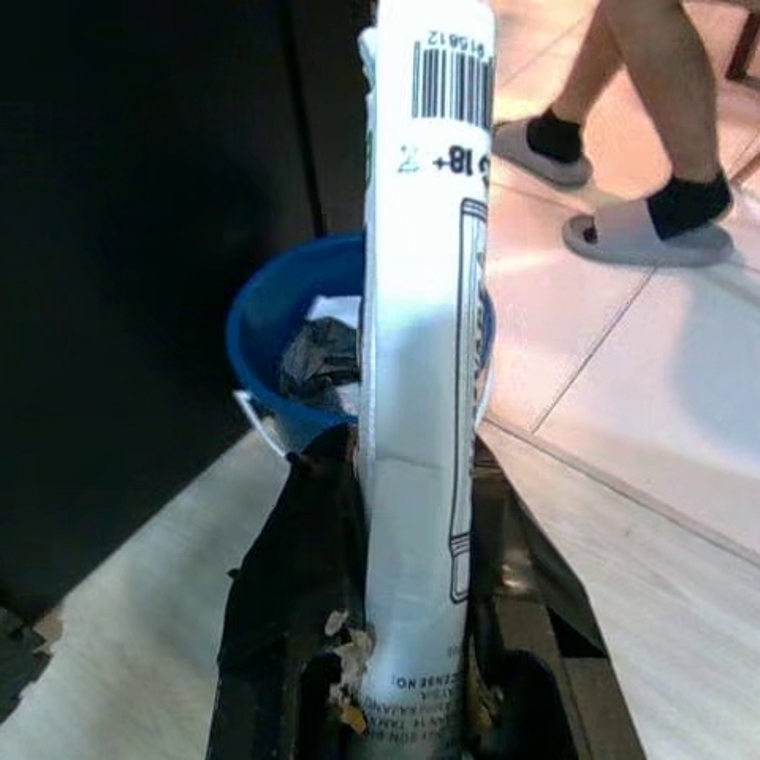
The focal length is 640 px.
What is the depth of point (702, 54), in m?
0.990
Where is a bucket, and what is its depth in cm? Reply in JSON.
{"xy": [249, 336], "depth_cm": 74.6}
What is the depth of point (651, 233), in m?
1.062
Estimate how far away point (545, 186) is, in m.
1.221
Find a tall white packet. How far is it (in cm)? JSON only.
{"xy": [431, 48], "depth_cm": 6.6}
